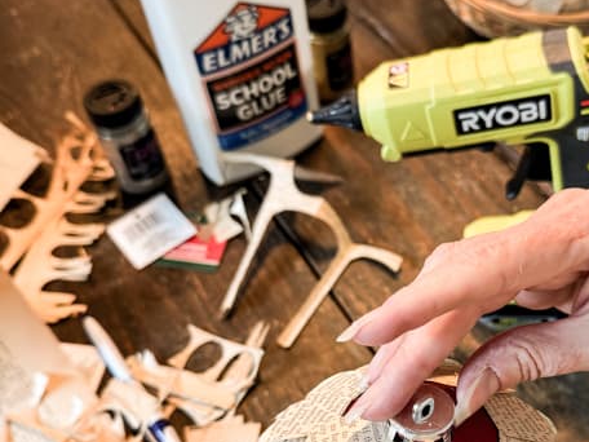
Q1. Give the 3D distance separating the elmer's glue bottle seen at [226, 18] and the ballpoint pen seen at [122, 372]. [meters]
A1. 0.200 m.

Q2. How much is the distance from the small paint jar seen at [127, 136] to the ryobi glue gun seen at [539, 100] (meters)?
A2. 0.235 m.

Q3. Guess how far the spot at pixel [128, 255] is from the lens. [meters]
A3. 0.631 m.

